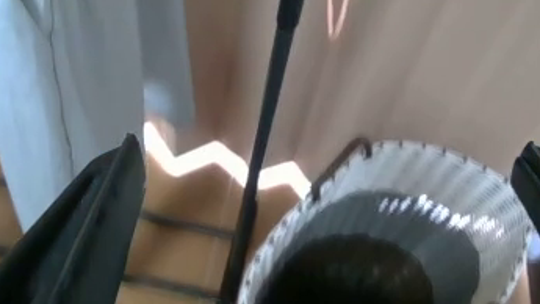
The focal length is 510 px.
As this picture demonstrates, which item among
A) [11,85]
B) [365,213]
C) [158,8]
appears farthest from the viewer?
[365,213]

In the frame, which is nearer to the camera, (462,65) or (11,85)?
(11,85)

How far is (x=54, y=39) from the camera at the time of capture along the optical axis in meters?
0.473

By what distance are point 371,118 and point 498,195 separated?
349 mm

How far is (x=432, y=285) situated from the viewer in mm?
1032

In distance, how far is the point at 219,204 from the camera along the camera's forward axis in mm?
1240

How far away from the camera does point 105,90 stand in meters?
0.636

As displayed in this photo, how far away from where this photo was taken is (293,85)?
43.65 inches

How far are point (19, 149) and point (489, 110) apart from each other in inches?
34.08

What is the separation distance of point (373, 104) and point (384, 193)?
22.8cm

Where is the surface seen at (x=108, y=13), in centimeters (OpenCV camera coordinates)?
(-18.4, -15.8, 60.4)

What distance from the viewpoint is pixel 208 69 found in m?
1.107

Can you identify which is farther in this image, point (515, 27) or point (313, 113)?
point (313, 113)

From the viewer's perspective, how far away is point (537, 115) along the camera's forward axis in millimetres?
1006

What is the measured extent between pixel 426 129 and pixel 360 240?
0.284 meters

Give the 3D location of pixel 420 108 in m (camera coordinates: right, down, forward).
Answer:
(0.322, -0.090, 1.076)

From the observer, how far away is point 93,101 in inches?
23.95

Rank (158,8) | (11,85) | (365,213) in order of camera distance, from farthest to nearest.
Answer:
(365,213) → (158,8) → (11,85)

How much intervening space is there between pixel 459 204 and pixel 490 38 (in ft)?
1.016

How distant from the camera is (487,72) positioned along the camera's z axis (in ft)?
3.212

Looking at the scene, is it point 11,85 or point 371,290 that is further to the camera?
point 371,290

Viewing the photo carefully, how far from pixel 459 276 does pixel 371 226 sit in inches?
7.95

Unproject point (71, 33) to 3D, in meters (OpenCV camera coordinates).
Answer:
(-0.195, -0.116, 0.519)
